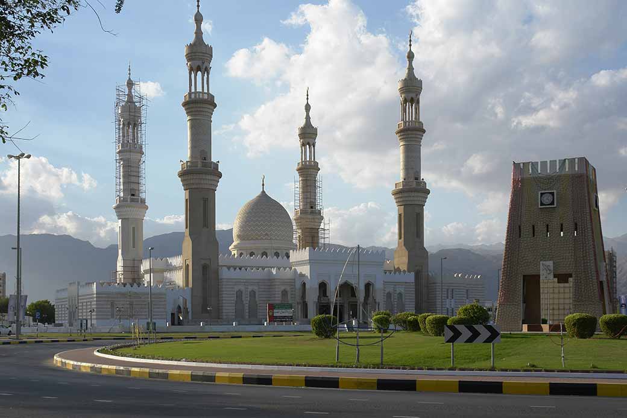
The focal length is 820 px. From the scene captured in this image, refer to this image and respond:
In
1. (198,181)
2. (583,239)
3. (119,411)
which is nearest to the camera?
(119,411)

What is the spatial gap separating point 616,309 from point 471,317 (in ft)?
47.1

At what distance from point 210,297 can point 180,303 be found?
2.77 meters

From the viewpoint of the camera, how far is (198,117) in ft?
249

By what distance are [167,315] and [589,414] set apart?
6448cm

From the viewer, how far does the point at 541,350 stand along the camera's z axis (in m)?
26.0

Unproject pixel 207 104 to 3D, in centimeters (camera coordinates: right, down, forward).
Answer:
(-981, -967, 7581)

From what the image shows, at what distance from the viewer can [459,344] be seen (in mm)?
27125

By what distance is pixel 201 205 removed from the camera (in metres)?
74.6

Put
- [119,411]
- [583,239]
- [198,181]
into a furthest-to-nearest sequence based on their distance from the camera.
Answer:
1. [198,181]
2. [583,239]
3. [119,411]

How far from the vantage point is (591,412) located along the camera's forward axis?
14.5 meters

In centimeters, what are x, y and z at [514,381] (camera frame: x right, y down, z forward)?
(464, 398, 1886)

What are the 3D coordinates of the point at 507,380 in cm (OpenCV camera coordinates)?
(462, 407, 1944)

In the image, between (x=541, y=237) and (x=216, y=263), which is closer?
(x=541, y=237)

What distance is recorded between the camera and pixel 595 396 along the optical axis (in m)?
17.7

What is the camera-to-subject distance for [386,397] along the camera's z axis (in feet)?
56.6

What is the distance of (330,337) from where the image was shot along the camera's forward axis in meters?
37.1

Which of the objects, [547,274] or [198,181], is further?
[198,181]

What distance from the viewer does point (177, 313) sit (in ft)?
252

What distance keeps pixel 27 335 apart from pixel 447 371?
49300mm

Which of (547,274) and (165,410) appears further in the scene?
(547,274)

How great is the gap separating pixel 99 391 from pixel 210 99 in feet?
195

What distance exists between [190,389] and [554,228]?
24675 millimetres
